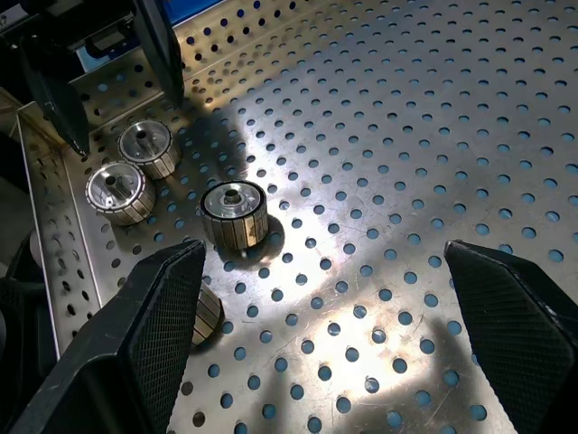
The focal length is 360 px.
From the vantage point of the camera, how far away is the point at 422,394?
146mm

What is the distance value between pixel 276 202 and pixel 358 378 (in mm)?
102

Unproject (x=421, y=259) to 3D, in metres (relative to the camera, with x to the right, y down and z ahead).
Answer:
(0.066, 0.020, 0.172)

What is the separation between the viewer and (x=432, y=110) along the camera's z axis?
21.4 cm

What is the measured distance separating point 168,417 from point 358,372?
103mm

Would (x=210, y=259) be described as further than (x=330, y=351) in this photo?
Yes

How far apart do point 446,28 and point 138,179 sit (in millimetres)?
233

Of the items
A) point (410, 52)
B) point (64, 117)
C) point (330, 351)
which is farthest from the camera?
point (410, 52)

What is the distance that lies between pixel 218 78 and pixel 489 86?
0.622 ft

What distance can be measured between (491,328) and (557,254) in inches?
4.40

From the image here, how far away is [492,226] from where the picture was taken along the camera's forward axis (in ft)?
0.566

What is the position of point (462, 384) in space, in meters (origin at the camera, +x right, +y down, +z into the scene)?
(0.073, 0.068, 0.144)

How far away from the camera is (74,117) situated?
203 millimetres

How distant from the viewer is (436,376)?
148 mm

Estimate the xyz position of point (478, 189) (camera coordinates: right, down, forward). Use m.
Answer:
(0.101, -0.015, 0.184)

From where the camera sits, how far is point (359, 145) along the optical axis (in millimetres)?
213

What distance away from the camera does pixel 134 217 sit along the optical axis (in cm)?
21.3

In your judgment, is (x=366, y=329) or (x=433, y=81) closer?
(x=366, y=329)

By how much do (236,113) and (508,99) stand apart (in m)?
0.172

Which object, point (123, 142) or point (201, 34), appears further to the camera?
point (201, 34)

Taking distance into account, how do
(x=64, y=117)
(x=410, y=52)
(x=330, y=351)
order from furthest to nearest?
(x=410, y=52) → (x=64, y=117) → (x=330, y=351)

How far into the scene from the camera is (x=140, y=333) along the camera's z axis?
2.47 inches

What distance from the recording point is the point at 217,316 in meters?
0.172
